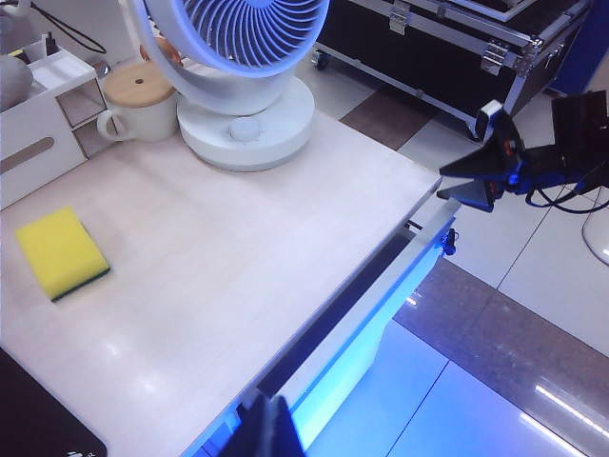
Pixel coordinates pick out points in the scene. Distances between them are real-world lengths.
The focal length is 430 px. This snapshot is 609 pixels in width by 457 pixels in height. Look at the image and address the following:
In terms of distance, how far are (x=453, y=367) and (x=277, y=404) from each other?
4.238 ft

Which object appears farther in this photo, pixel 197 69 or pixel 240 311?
pixel 197 69

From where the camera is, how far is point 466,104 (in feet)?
5.738

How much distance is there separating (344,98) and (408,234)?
1551mm

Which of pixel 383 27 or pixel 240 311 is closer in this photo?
pixel 240 311

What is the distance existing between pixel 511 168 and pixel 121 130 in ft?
1.758

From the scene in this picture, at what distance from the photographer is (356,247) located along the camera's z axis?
0.553 metres

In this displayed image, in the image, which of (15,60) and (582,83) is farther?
(582,83)

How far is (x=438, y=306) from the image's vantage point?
137.9cm

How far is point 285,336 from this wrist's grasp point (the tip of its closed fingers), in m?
0.387

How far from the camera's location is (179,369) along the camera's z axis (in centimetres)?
44.7

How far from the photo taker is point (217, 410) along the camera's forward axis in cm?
42.3

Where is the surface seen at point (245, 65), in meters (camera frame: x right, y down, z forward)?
(-0.078, -0.190, 0.502)

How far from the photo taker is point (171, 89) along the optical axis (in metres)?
0.614

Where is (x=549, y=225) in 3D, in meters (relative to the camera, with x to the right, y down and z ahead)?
(0.876, -0.017, 1.607)

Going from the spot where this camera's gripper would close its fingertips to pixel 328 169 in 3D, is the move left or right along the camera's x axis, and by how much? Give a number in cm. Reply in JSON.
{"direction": "right", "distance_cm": 3.3}

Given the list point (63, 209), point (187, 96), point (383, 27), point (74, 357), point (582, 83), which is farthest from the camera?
point (582, 83)

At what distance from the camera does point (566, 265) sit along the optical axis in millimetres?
1498

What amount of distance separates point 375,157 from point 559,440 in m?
0.998

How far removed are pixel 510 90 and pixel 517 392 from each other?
1.050 metres

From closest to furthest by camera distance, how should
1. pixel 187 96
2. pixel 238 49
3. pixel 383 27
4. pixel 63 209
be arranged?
pixel 238 49 < pixel 63 209 < pixel 187 96 < pixel 383 27

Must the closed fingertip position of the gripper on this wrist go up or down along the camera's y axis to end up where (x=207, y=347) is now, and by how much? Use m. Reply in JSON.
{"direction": "down", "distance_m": 0.088}

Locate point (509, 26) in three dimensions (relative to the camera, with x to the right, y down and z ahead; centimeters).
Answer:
(67.8, -70.2, 149.6)

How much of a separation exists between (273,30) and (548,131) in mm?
1805

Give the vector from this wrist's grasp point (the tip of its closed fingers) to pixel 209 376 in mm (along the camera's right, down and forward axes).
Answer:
(-96, 113, 349)

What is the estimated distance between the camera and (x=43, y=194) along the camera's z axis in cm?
58.9

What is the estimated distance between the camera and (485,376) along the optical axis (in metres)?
1.246
